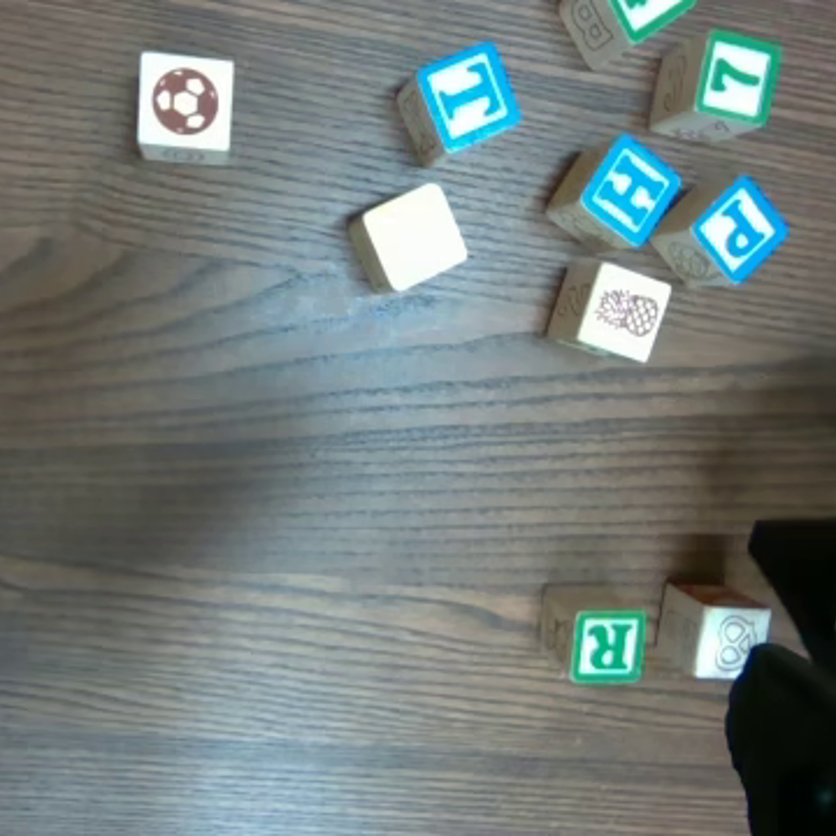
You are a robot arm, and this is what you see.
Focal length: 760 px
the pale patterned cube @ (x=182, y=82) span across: 3 centimeters.
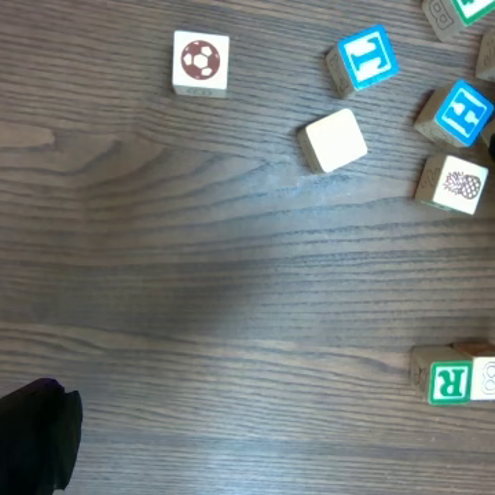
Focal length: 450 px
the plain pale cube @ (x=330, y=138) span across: 4 centimeters.
